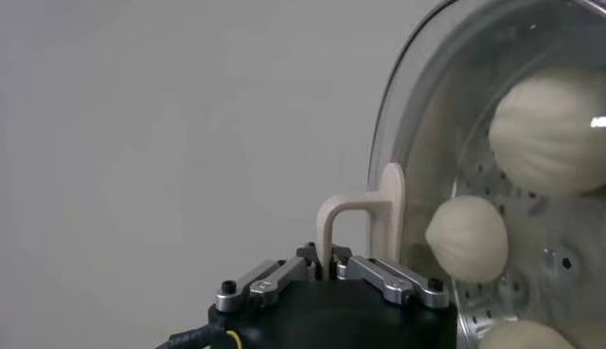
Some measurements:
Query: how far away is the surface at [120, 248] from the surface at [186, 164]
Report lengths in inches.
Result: roughly 7.0 inches
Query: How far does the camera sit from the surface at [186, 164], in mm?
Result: I'd estimate 497 millimeters.
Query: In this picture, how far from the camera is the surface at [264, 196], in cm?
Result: Maybe 50.4 centimeters.
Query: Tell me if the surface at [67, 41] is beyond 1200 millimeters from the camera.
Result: no
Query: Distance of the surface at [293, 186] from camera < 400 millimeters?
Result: no
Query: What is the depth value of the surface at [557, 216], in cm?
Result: It's roughly 20.8 centimeters from the lens.
